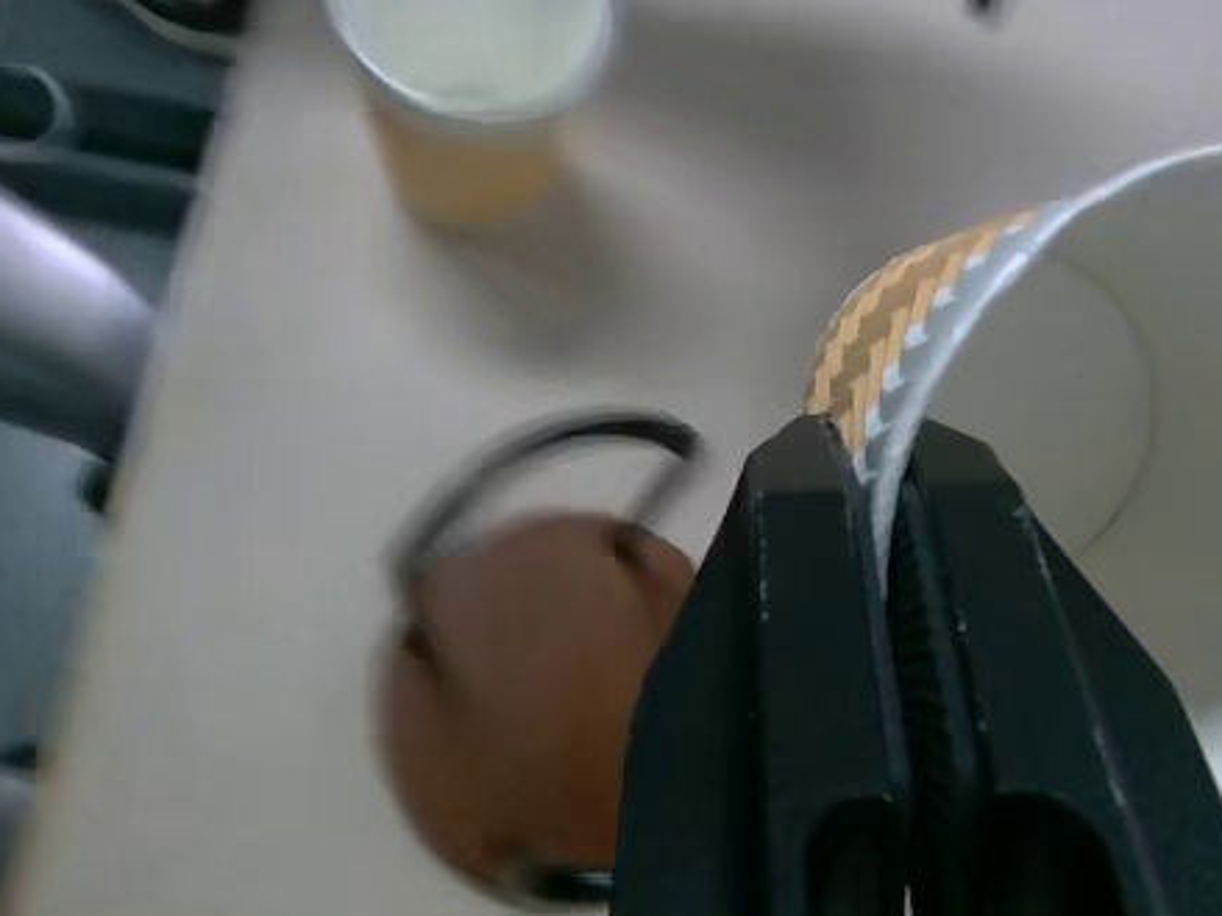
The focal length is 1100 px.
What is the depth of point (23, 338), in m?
0.478
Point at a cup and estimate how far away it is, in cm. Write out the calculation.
Pixel: (474, 15)
Edge pixels: (365, 89), (605, 0)
Size in pixels = √((605 − 365)² + (89 − 0)²) = 256 px
Physical size ≈ 6.8 cm
Depth = focal length × physical size / size in pixels = 1100 × 6.8 / 256 = 29.2 cm
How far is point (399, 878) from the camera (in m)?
0.289
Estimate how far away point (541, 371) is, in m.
0.348
